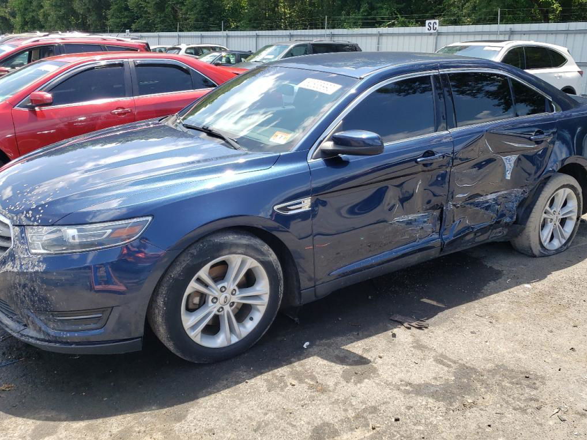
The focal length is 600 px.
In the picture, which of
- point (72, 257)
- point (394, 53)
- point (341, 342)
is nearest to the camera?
point (72, 257)

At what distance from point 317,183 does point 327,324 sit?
1.00 meters

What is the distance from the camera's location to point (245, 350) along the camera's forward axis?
3.50m

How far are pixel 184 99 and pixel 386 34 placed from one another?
1545cm

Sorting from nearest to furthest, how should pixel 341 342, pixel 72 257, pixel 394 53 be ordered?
pixel 72 257 → pixel 341 342 → pixel 394 53

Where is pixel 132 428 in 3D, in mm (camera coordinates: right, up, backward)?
(-773, -1003, -2895)

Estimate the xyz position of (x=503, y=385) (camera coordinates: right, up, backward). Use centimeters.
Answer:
(115, -90, -329)

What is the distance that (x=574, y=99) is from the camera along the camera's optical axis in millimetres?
5319

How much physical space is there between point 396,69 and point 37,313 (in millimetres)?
2714

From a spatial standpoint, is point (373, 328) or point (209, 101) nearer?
point (373, 328)

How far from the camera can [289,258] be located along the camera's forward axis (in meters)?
3.56

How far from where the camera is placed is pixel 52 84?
6484 mm

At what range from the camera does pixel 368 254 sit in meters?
3.88

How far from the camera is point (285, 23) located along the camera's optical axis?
34.0 metres

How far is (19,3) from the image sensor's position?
189 ft

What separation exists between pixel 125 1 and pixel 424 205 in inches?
1721

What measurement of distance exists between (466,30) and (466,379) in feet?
56.5

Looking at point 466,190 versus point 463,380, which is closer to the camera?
point 463,380

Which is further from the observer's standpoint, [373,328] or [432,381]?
[373,328]

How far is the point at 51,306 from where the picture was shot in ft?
9.84

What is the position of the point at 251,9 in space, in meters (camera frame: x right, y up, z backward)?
(-2.45, 12.20, -34.56)

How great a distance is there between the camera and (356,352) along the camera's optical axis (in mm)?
3606

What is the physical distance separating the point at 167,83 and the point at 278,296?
4.42 m
